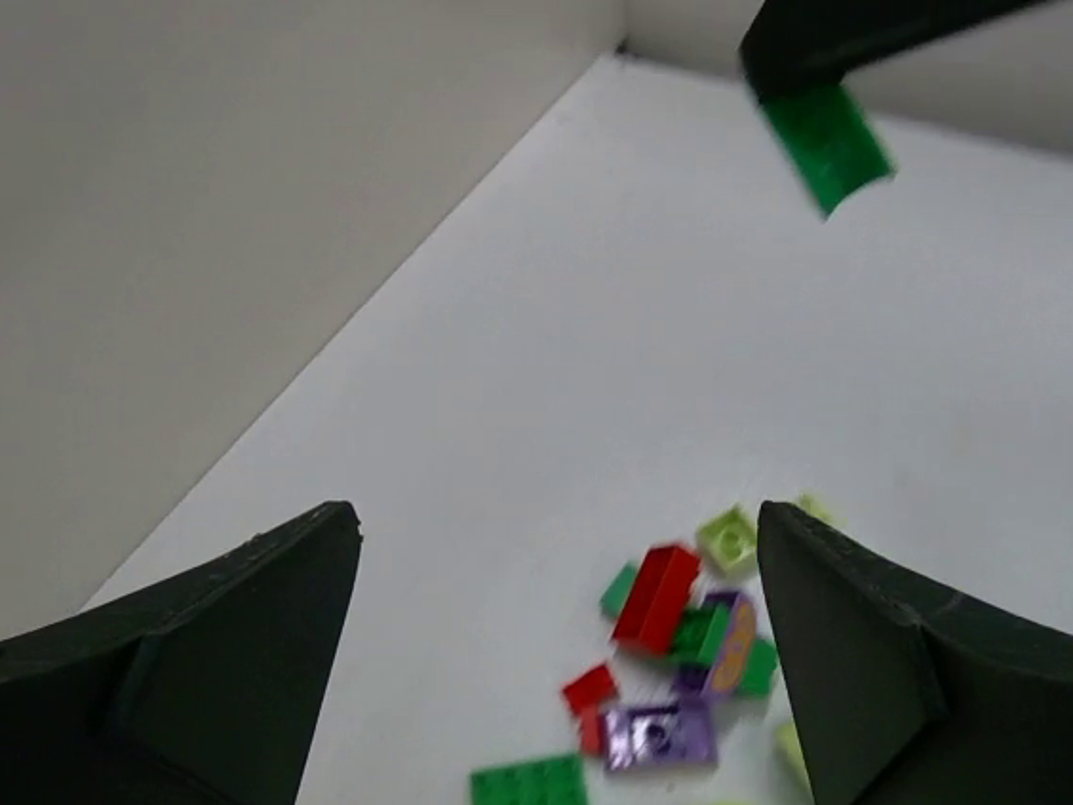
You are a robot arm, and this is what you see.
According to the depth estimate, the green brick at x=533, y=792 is 40.1 centimeters from the camera.
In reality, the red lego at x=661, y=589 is 3.3 centimeters wide.
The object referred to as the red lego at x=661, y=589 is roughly 6.4 centimeters long.
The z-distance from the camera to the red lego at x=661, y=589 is 42.1 centimeters.
